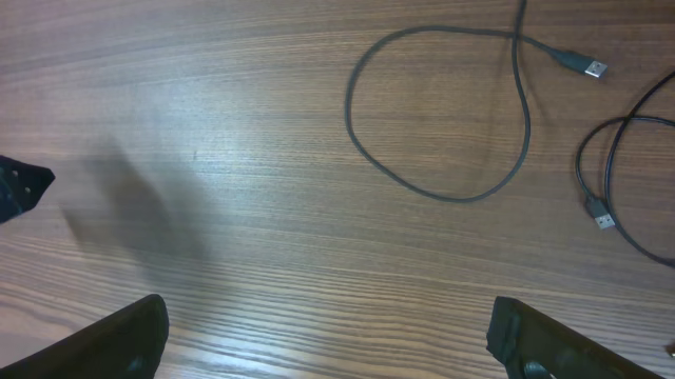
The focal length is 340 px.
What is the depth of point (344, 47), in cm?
39.2
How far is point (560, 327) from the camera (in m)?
0.074
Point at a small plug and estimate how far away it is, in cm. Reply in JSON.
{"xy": [596, 206], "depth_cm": 32.7}
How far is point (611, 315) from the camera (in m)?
0.326
